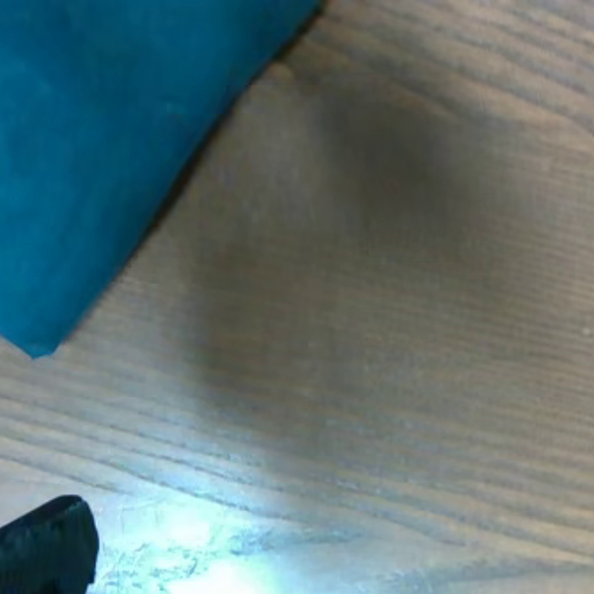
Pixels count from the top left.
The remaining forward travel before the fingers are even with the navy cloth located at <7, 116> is 10.5 cm.
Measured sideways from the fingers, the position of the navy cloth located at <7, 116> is 10.5 cm left.
